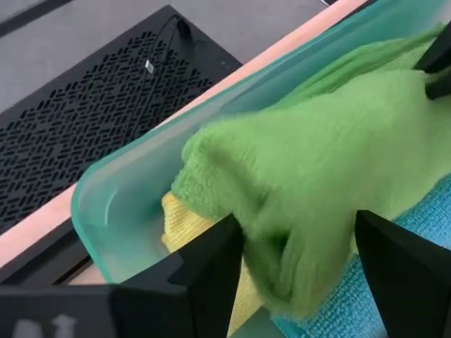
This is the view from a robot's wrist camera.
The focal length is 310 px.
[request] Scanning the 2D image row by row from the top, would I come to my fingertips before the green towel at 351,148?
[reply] no
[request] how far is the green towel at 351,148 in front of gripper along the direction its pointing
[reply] 1.6 cm
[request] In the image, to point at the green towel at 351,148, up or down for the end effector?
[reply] up
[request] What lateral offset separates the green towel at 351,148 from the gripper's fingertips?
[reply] right: 2.1 cm
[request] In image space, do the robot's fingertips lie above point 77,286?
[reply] yes
